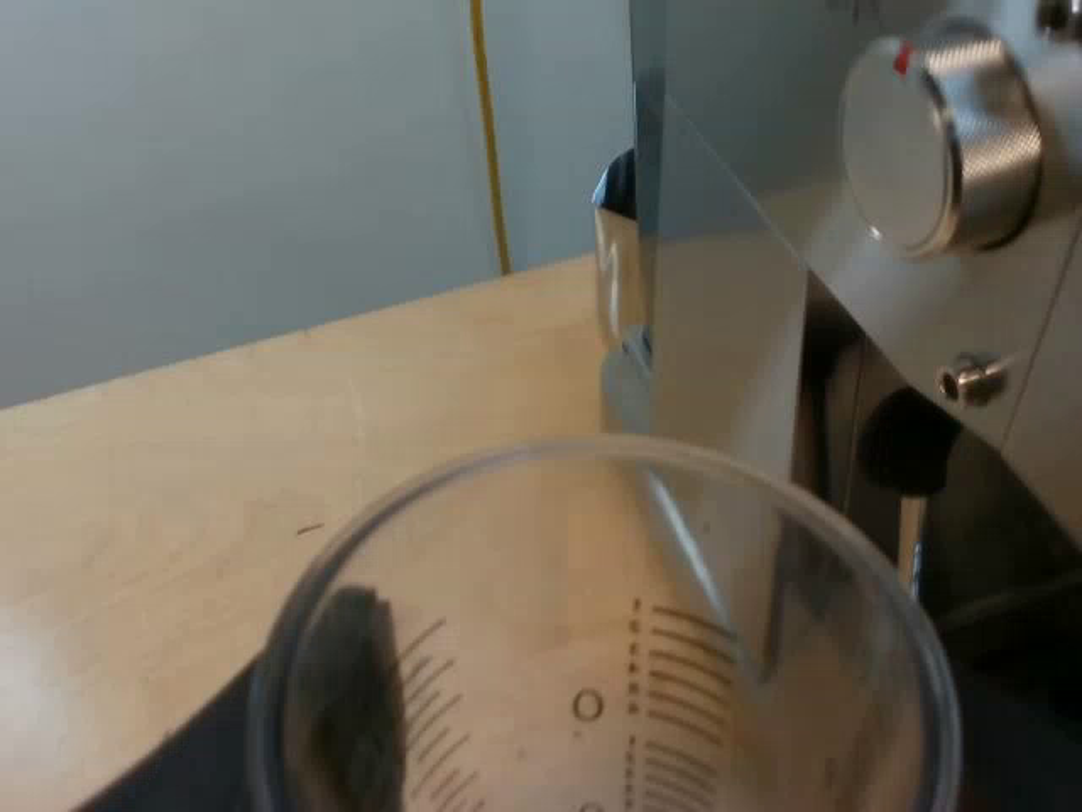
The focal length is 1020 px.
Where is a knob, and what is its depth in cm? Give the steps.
Position in the image: (940, 136)
Edges: (925, 45), (957, 247)
Apparent size = sqrt((957 - 925)**2 + (247 - 45)**2) = 205 px
Actual size ~ 3.3 cm
Depth = focal length * actual size / apparent size = 1020 * 3.3 / 205 = 16.4 cm
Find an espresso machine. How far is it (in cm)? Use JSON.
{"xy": [839, 215], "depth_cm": 22.4}
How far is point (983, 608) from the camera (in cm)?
35.4
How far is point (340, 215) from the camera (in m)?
1.060
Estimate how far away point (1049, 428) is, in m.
0.174
